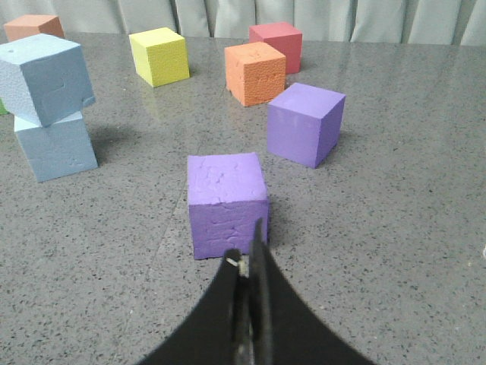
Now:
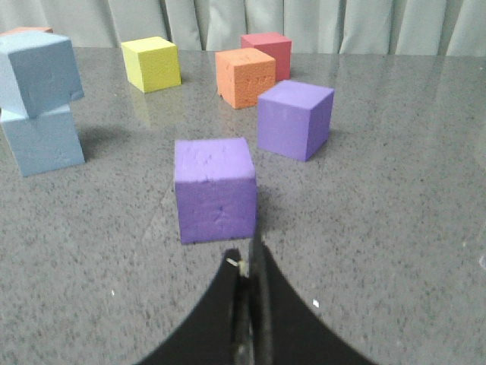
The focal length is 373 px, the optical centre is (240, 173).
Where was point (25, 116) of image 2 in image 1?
[38, 125]
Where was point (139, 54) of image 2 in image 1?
[147, 48]
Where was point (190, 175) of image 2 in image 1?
[204, 198]
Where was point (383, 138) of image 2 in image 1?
[393, 143]
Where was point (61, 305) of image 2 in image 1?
[83, 323]
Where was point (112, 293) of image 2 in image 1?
[131, 311]
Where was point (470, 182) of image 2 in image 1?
[478, 194]
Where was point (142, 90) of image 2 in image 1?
[151, 84]
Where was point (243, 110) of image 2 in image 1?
[252, 108]
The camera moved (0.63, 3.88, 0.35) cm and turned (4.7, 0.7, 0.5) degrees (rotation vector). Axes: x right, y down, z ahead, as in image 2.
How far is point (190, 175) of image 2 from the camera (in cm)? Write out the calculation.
In image 1: (204, 198)
Lens distortion: small
Corrected for the turn = (204, 198) rotated by (-4.7, -0.7, -0.5) degrees = (199, 229)
Shift in y = 229 - 175 = 54 px
Pixels from centre = 229 - 173 = 56 px
Depth = (focal length * move down - pixels from centre * move ahead) / shift = (373 * 3.88 - 56 * 0.35) / 54 = (1447.24 - 19.6) / 54 = 1427.64 / 54 = 26.4 cm
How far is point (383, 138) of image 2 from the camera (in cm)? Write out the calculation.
In image 1: (393, 143)
Lens distortion: small
Corrected for the turn = (393, 143) rotated by (-4.7, -0.7, -0.5) degrees = (387, 172)
Shift in y = 172 - 138 = 34 px
Pixels from centre = 172 - 173 = -1 px
Depth = (focal length * move down - pixels from centre * move ahead) / shift = (373 * 3.88 - (-1) * 0.35) / 34 = (1447.24 - (-0.35)) / 34 = 1447.59 / 34 = 42.6 cm
